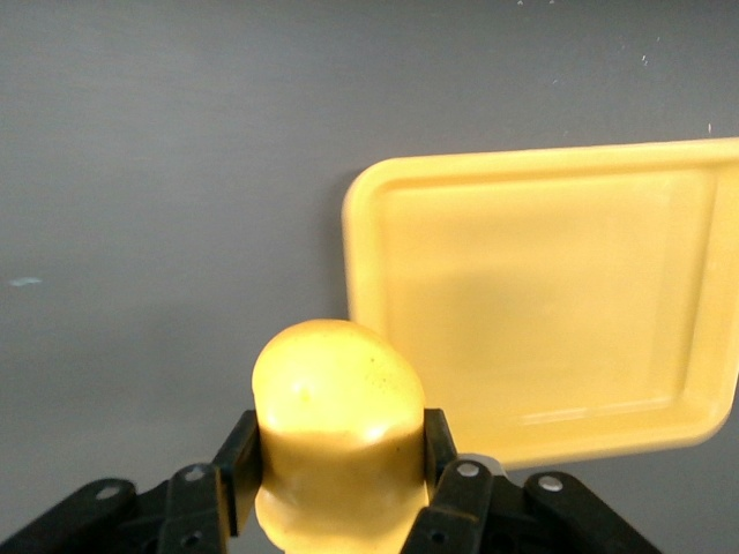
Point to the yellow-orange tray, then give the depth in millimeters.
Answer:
(360, 230), 314 millimeters

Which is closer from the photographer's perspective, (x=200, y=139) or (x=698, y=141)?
(x=200, y=139)

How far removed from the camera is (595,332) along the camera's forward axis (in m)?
0.382

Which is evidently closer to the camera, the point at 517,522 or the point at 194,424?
the point at 517,522

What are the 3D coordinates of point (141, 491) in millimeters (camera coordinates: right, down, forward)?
(-200, 181, 383)

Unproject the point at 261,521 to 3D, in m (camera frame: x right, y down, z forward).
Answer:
(-0.038, 0.081, 0.150)

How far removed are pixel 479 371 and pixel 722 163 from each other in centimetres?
25.3

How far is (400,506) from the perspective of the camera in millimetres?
142

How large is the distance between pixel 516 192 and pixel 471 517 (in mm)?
290

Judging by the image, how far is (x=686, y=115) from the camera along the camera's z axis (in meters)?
0.342

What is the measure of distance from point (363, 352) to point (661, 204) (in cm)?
32.6

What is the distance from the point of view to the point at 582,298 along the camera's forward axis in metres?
0.371

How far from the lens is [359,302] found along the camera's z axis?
0.330 meters

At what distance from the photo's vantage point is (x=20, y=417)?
1.157 ft

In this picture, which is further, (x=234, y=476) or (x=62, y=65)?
(x=62, y=65)

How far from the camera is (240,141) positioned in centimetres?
31.4

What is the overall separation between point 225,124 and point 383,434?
0.843ft

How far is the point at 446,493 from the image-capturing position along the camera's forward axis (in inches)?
4.13

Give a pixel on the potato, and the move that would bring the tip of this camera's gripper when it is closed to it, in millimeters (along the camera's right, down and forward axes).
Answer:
(335, 387), offset (-1, -30, -28)
